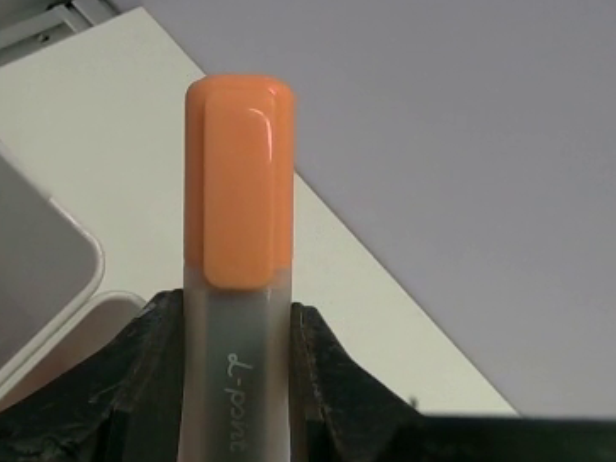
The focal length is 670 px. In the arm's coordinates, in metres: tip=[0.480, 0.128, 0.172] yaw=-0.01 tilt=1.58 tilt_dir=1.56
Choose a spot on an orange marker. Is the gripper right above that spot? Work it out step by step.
Orange marker: pixel (238, 174)
Going straight down, the gripper lands at: (235, 318)
Offset right in the image: about -0.019 m
Offset up in the image: about 0.012 m
Image right, in the arm's axes = (cos(yaw), sin(yaw)) = (cos(-0.01), sin(-0.01)) = (1.000, -0.010)
Image up, in the arm's axes = (-sin(yaw), cos(yaw)) = (0.010, 1.000)
Move = offset right * image right + offset up * image up = -0.019 * (1.000, -0.010) + 0.012 * (0.010, 1.000) = (-0.019, 0.012) m
New position = tip + move = (0.480, 0.128) + (-0.019, 0.012) = (0.461, 0.140) m
Length of the move = sqrt((-0.019)^2 + 0.012^2) = 0.022 m
Lined up (within 0.02 m)? 0.022 >= 0.02, so no
